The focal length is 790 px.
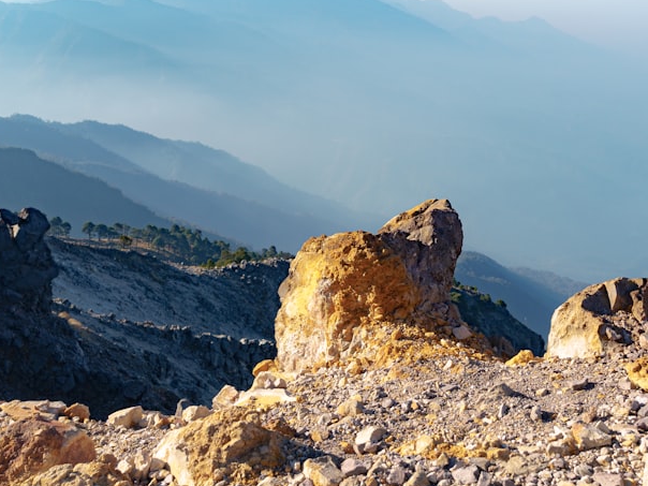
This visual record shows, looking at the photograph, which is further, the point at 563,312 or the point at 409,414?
the point at 563,312

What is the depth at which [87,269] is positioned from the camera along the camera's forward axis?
74.3 m

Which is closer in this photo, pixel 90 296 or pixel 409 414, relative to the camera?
pixel 409 414

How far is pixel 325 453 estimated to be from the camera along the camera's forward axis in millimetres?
10226

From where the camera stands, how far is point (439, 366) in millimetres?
13323

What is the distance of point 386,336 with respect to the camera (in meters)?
15.3

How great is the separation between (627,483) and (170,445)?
563cm

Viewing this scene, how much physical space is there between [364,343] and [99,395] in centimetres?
3137

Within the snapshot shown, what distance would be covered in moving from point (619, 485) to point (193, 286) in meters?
72.1

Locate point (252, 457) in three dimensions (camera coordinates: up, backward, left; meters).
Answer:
(-2.68, -9.94, 0.88)

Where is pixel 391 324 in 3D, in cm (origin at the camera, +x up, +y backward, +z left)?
(-163, -1573, -134)

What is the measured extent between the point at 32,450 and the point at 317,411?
4.21 meters

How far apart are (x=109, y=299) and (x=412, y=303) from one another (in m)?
58.2

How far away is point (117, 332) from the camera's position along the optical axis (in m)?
54.3

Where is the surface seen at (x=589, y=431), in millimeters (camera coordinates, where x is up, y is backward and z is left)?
(-2289, -9504, -3218)

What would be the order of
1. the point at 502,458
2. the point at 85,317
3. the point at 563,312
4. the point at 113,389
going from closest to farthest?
the point at 502,458
the point at 563,312
the point at 113,389
the point at 85,317

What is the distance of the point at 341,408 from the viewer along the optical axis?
39.0ft

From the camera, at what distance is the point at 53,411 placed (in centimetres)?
1362

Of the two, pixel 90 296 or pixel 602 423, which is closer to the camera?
pixel 602 423

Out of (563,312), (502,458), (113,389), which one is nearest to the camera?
(502,458)

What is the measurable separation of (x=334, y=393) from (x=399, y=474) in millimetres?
4031

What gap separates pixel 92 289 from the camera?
7097 cm

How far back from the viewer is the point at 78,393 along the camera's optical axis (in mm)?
42929
